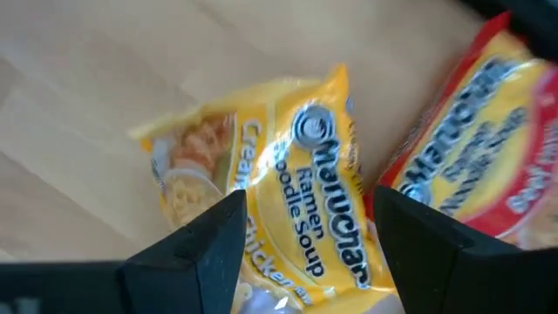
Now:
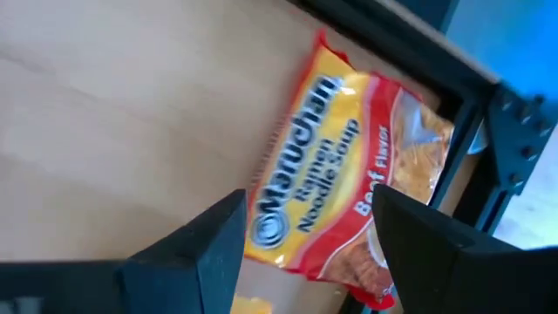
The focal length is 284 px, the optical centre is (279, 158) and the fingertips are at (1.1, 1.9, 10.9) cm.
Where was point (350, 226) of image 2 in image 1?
[500, 221]
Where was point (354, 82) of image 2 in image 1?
[529, 68]
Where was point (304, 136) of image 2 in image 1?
[465, 114]
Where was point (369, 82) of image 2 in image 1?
[545, 71]
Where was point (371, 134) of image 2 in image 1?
[540, 126]
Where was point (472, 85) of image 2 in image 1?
out of view
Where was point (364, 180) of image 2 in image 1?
[522, 174]
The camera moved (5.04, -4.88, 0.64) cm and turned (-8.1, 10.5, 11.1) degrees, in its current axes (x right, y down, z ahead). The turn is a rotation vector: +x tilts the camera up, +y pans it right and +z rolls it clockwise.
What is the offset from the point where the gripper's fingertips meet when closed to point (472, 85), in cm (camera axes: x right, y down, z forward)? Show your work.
Same point in image 1: out of view, so can't triangulate
Depth by eye ≈ 16.6 cm
Right of the camera = (x - centre x) × depth / focal length = (472 - 279) × 16.6 / 284 = 11.3 cm
Down from the camera = (y - centre y) × depth / focal length = (85 - 158) × 16.6 / 284 = -4.3 cm
Offset = (right, down, depth) - fingertips = (11.3, -4.3, 16.6) - (1.1, 1.9, 10.9) = (10.2, -6.2, 5.7) cm
Is that point where the fingertips would close? no
